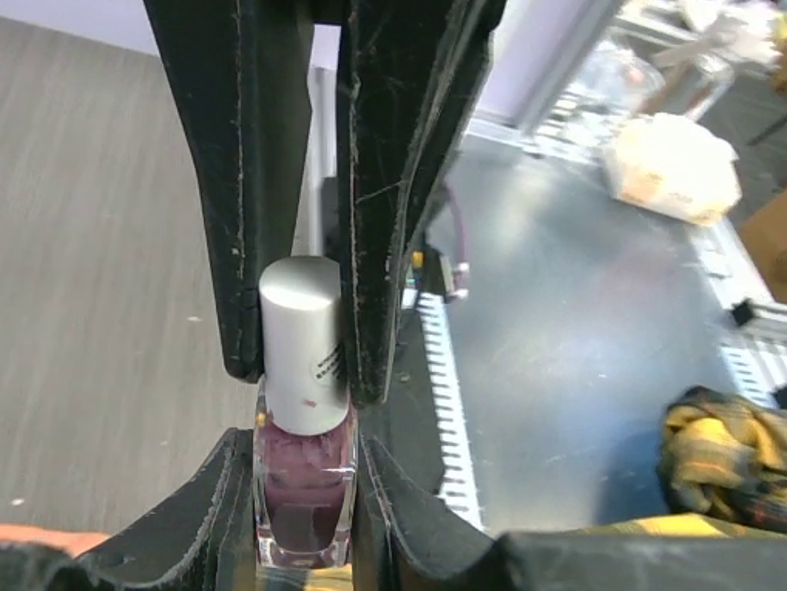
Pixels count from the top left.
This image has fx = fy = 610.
**Find the true width of the small polish bottle. Use m. A rough figure will do.**
Approximately 0.02 m.

